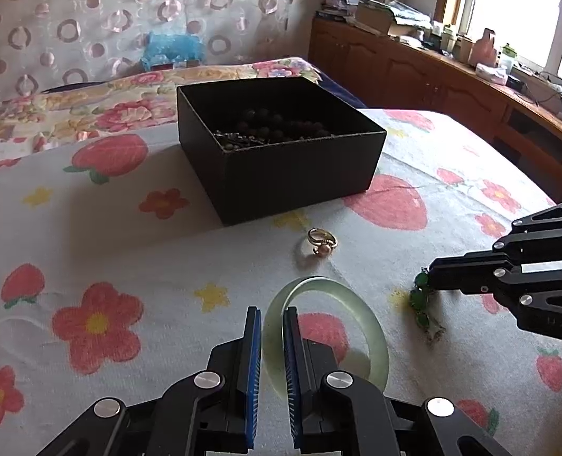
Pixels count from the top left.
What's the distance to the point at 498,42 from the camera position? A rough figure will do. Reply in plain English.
It's roughly 1166 millimeters from the lens.
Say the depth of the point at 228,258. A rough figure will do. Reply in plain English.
195 millimeters, roughly.
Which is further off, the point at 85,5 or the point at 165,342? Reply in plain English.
I'd go with the point at 85,5.
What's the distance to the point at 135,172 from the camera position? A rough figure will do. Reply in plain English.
Depth: 252 millimeters.
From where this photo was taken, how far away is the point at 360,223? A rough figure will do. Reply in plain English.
It's roughly 234 millimeters from the lens.
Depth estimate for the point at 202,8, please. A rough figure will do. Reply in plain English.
It's 1643 millimeters away.
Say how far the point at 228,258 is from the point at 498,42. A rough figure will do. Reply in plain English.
Looks like 1779 millimeters.
